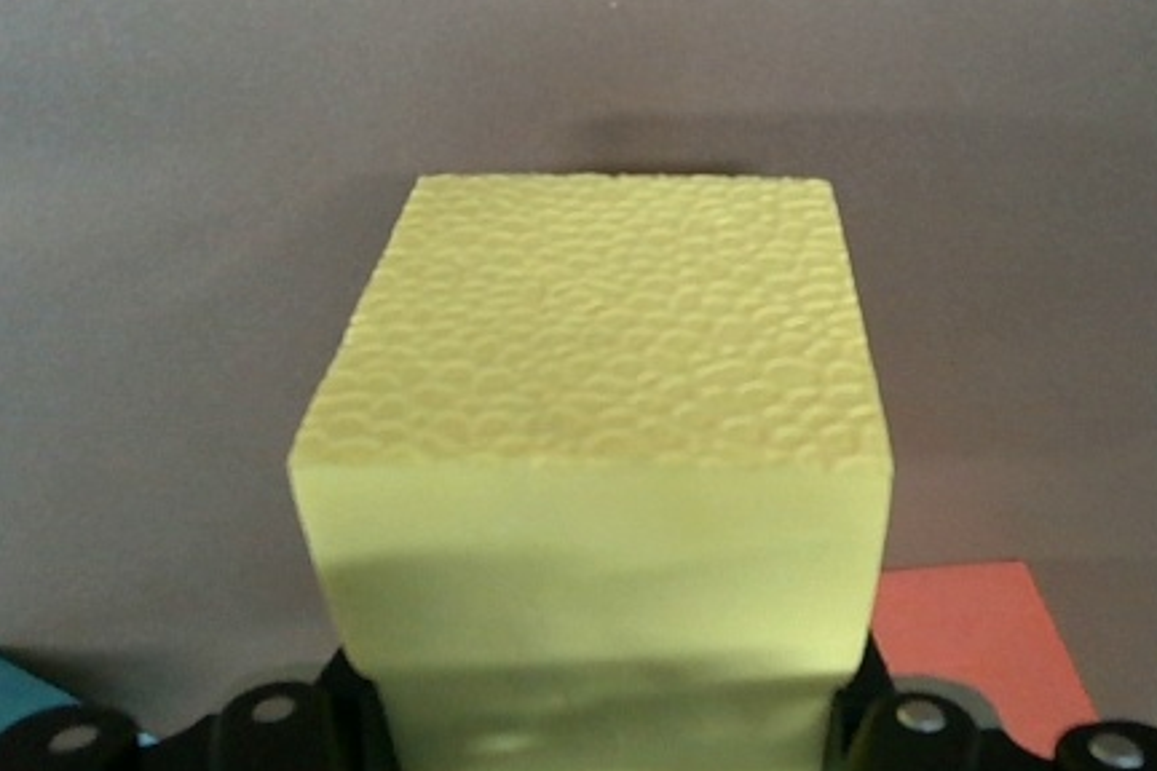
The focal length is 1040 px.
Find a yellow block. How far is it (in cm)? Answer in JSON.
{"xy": [593, 469], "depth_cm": 10.0}
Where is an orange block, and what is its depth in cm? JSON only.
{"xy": [968, 625], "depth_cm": 20.3}
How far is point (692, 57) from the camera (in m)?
0.170
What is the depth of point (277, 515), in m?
0.205
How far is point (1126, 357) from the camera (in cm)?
19.6
